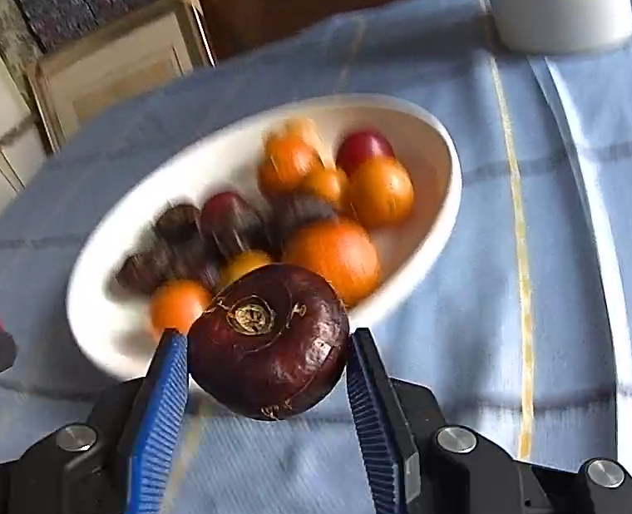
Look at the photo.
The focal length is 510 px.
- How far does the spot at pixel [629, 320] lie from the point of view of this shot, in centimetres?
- 19.1 cm
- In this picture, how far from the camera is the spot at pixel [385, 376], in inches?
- 4.0 in
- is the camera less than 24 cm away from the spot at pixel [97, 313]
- no
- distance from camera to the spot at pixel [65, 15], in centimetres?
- 135.5 cm
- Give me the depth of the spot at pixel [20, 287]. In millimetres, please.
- 420 mm
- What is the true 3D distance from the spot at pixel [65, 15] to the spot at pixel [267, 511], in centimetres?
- 164.3 cm
